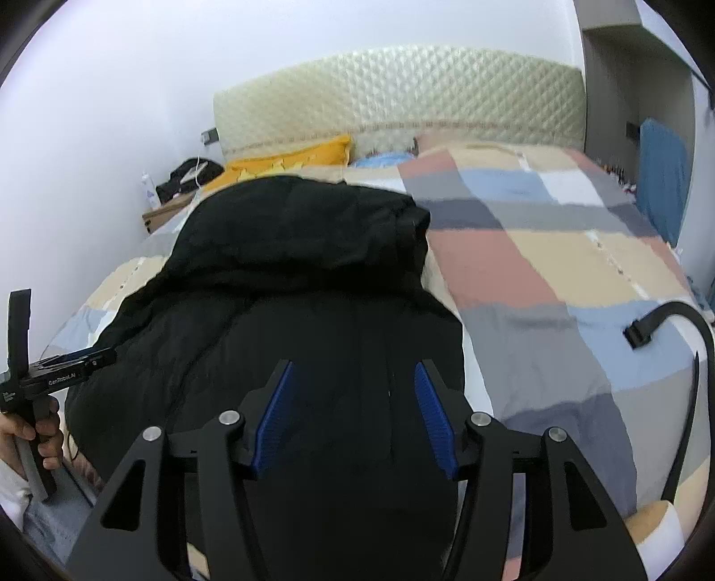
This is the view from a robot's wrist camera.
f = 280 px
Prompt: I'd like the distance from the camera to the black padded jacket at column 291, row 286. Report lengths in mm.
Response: Approximately 362 mm.

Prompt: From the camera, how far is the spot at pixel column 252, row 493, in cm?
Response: The camera is 15.9 cm from the spot at pixel column 252, row 493.

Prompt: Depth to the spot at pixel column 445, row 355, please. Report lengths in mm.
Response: 255 mm from the camera.

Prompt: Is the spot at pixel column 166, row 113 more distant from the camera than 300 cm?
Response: No.

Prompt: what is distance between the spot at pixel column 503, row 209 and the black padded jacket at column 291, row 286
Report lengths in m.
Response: Straight line: 0.523 m.

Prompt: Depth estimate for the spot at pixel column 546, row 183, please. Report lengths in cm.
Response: Estimated at 62.1 cm.

